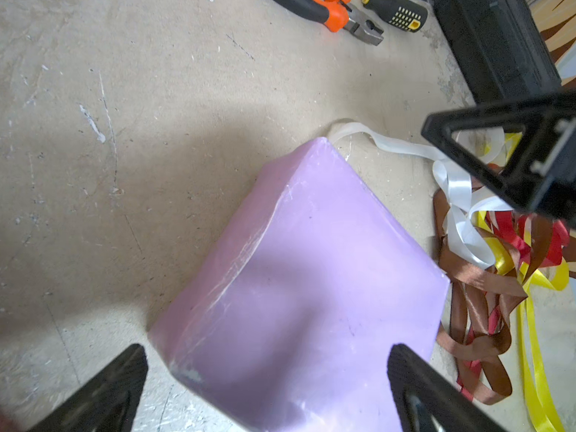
Is the gripper lined up with the lilac box at <301, 287> to within 3 centimetres? Write 1 for yes and 0 for no.
=> 1
Tell me how much farther the gripper must advance to line up with the lilac box at <301, 287>. Round it.
=> 3 centimetres
